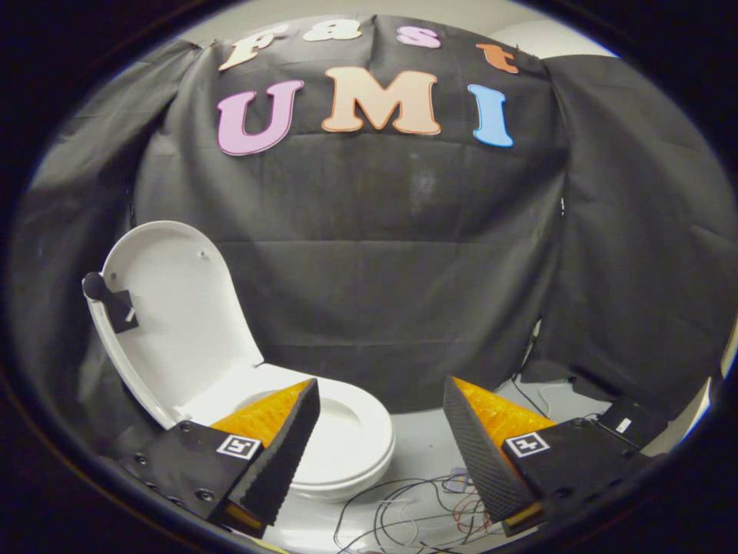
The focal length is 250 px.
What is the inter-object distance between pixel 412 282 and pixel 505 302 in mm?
362

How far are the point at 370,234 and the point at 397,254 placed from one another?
0.105 metres

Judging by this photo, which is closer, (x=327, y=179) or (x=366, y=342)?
(x=327, y=179)

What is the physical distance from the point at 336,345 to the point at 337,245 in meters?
0.372

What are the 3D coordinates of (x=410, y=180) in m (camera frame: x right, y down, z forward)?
(0.116, -0.327, 0.685)

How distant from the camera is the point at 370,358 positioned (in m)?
0.816

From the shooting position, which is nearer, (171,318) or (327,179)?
(171,318)

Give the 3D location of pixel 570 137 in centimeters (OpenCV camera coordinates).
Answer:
(87.0, -74.1, 66.6)

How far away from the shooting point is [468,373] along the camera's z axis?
0.846 meters

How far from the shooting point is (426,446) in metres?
0.604

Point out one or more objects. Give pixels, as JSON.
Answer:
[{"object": "black mount", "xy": [108, 300]}, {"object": "white toilet", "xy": [343, 438]}, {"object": "small black box", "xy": [627, 422]}]

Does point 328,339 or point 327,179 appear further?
point 328,339

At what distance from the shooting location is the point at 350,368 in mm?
818

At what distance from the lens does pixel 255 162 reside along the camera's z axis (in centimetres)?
63.7

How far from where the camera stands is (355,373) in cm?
82.2

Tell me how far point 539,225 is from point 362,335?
79.7 centimetres

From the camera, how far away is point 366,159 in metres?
0.654

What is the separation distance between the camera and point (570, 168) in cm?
72.1
